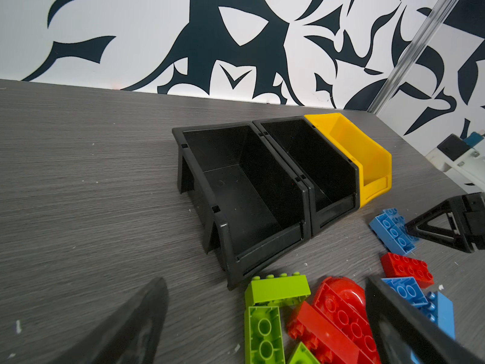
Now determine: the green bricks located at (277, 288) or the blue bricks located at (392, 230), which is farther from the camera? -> The blue bricks is the farther one.
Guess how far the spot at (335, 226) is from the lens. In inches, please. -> About 12.7in.
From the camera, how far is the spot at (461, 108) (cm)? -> Around 53.5cm.
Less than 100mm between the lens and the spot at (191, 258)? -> no
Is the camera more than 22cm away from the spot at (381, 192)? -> yes
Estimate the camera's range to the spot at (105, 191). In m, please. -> About 0.280m from the camera.
